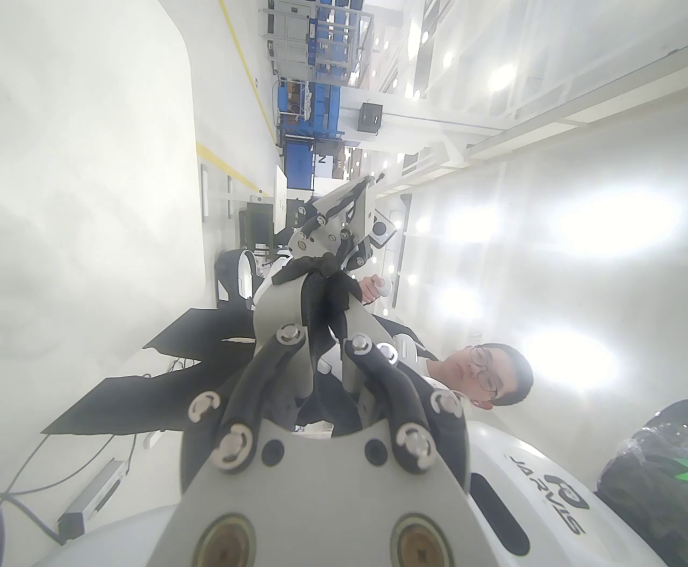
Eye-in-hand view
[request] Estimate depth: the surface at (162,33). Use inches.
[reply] 17 inches.
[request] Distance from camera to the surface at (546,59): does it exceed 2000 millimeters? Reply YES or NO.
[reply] YES.
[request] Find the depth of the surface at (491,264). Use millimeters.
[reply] 5257 millimeters.
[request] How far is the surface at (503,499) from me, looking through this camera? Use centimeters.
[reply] 25 centimeters.
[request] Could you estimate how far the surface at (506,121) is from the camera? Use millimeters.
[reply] 5037 millimeters.
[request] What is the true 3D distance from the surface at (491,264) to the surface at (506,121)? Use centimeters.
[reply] 301 centimeters.
